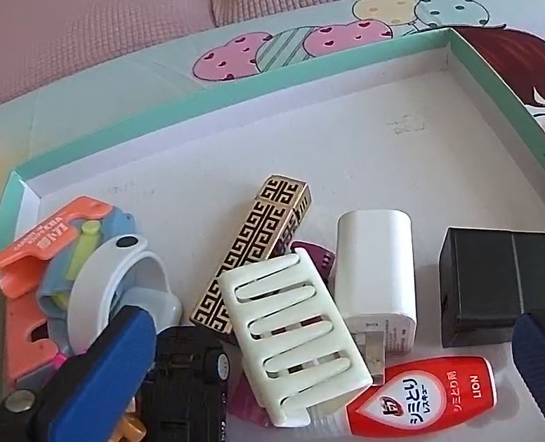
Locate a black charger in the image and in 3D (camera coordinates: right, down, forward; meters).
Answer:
(504, 285), at (0.082, 0.025, 0.137)

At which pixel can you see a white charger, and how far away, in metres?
(375, 271), 0.137 metres

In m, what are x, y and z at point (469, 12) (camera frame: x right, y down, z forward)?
(0.145, -0.156, 0.272)

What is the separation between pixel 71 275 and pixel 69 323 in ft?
0.077

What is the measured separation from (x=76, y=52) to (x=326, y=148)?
0.326 meters

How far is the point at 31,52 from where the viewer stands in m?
0.423

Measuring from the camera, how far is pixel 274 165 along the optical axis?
229mm

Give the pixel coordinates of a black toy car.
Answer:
(185, 419)

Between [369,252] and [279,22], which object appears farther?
[279,22]

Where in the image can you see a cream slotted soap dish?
(293, 333)

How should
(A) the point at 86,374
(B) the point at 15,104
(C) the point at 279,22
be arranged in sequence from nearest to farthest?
(A) the point at 86,374 → (C) the point at 279,22 → (B) the point at 15,104

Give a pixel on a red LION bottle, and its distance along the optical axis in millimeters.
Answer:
(421, 398), 133 millimeters

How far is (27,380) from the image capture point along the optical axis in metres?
0.150

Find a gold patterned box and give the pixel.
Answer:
(251,250)

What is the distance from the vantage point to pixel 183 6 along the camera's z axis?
16.87 inches

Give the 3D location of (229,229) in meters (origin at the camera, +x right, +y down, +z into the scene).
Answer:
(-0.021, 0.004, 0.213)

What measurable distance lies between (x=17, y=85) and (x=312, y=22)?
32.6 centimetres

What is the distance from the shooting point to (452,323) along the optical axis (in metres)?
0.140

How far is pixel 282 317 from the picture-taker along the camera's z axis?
0.415 feet

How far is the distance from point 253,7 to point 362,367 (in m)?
0.384

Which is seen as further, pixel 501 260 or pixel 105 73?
pixel 105 73

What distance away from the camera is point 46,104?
329 millimetres

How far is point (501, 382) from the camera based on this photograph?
0.472 feet
